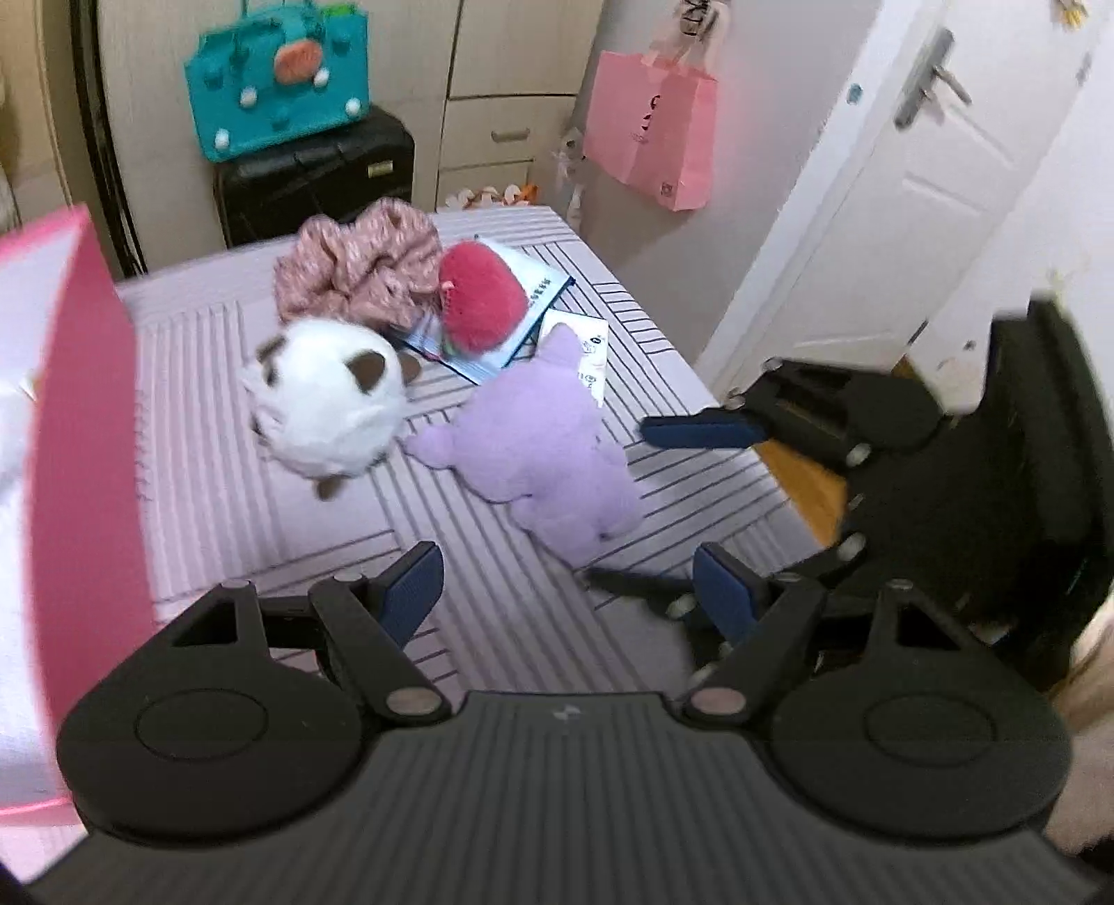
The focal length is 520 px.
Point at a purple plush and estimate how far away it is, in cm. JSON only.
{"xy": [523, 441], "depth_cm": 23.6}
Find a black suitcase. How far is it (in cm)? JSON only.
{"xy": [338, 171], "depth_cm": 71.0}
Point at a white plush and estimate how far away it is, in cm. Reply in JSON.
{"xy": [326, 429], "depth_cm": 20.0}
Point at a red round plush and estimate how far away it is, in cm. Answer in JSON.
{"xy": [485, 303], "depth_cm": 27.1}
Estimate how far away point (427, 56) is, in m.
0.80
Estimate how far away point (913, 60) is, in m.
0.51
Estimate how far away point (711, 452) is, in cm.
30.8
